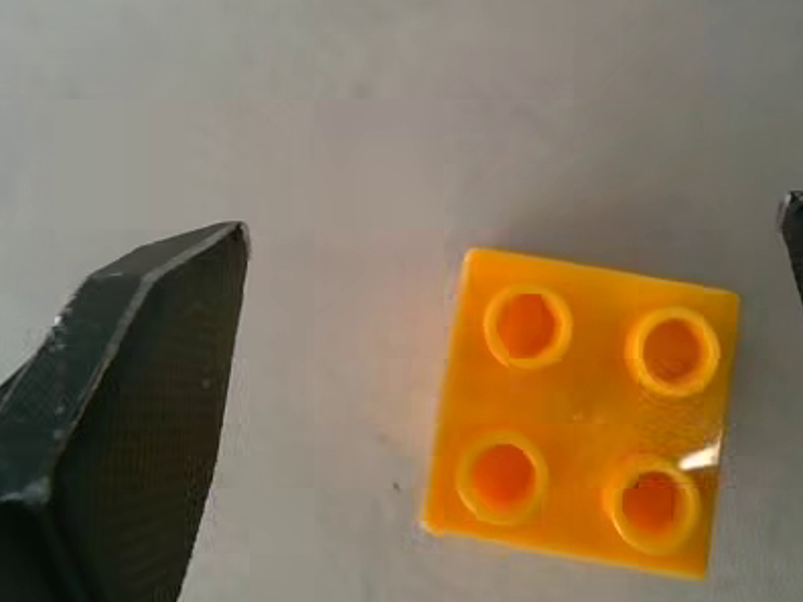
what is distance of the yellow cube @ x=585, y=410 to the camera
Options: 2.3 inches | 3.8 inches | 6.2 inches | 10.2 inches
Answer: 3.8 inches
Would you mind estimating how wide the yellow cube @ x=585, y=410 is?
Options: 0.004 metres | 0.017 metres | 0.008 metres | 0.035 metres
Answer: 0.035 metres
